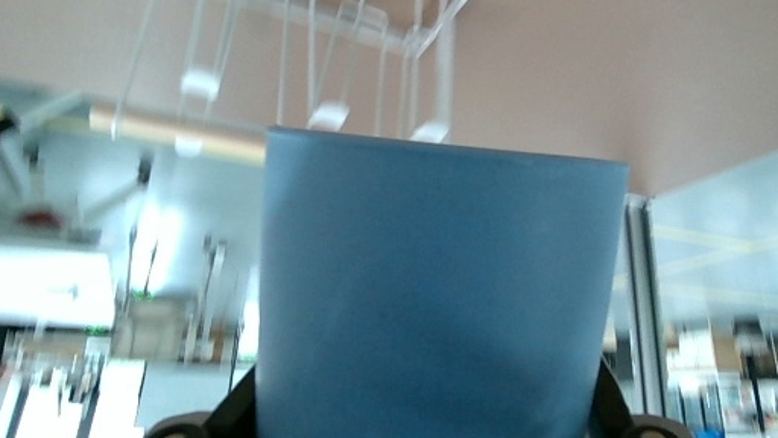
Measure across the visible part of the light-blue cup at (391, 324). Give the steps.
Physical size ≈ 7.0 cm
Opposite edges: (260, 313), (600, 343)
Apparent size = √((600 - 260)² + (343 - 313)²) = 341 px
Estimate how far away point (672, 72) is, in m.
0.636
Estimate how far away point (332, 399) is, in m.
0.112
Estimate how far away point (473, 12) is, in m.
0.540
